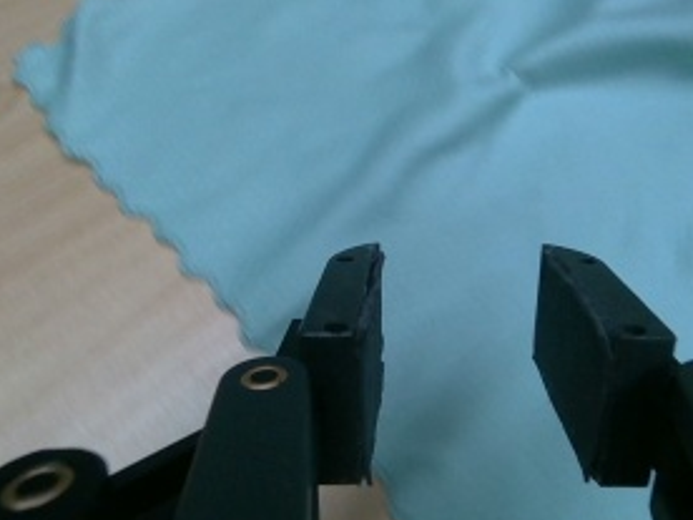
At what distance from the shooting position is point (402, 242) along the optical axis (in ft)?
0.503

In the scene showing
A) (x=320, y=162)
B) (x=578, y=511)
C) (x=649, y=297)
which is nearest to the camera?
(x=578, y=511)

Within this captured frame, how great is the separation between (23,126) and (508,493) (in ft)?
0.586

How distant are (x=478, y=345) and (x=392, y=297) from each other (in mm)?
26

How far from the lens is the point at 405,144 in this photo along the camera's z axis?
0.170 meters

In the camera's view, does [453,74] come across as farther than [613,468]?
Yes

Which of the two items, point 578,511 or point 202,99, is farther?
point 202,99

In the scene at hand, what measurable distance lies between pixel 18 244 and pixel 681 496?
168 mm

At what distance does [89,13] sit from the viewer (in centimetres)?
20.7

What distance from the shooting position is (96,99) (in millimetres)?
187

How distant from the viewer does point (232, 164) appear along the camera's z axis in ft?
0.559

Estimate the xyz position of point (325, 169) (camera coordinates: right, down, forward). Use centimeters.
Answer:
(-0.6, -2.7, 16.7)

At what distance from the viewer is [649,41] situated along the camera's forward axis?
0.183m

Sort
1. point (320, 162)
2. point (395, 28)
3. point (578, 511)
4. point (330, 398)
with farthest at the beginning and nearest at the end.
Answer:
1. point (395, 28)
2. point (320, 162)
3. point (578, 511)
4. point (330, 398)

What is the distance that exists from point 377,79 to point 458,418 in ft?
0.374

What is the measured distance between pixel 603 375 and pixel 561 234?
87mm

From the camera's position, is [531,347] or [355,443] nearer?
[355,443]

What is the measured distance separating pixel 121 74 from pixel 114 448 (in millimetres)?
123

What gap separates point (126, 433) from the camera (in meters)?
0.135

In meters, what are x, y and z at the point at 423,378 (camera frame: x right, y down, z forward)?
(0.019, 0.029, 0.135)

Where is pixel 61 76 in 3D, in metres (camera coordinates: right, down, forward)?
(-0.094, -0.061, 0.193)

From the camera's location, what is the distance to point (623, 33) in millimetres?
186

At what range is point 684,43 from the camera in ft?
0.597
